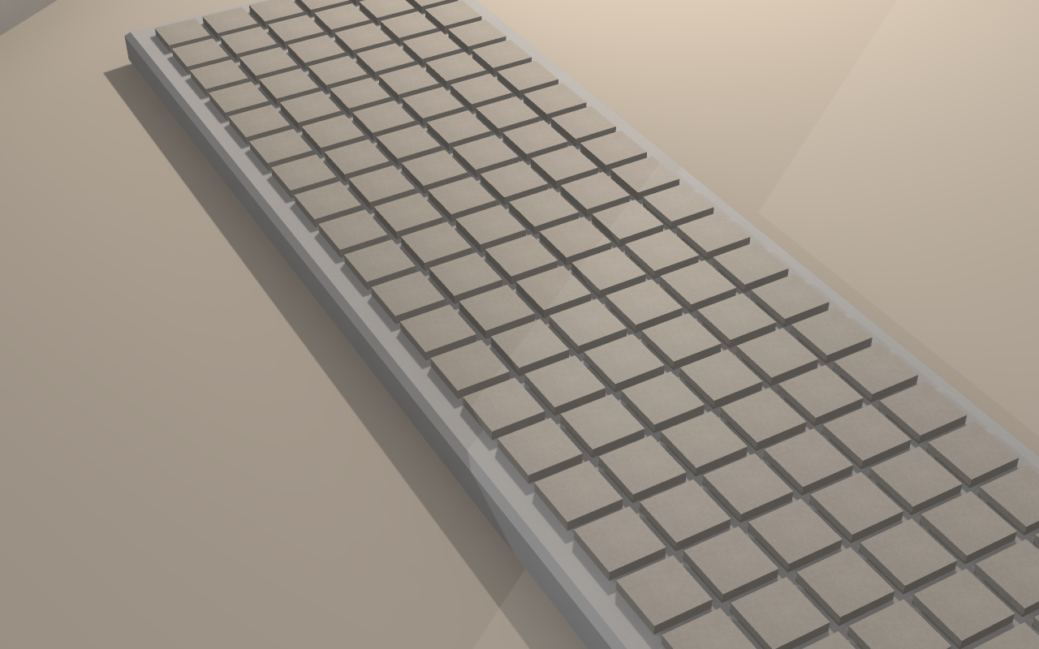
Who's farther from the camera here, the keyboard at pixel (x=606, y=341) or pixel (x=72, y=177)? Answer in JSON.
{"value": "pixel (x=72, y=177)"}
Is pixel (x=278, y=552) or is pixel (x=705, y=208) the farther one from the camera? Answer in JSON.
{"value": "pixel (x=705, y=208)"}
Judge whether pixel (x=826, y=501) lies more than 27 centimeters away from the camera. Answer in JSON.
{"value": true}
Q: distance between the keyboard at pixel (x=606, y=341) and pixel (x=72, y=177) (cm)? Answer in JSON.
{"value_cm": 21.1}
